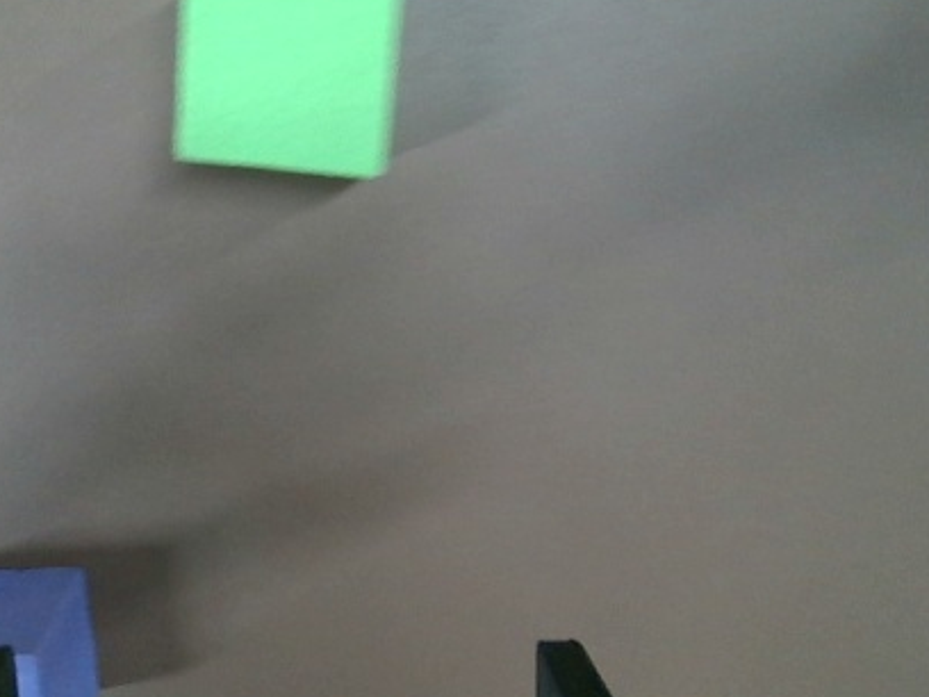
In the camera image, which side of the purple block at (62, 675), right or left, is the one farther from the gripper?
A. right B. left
B
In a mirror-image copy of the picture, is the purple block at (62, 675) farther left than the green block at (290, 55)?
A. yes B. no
B
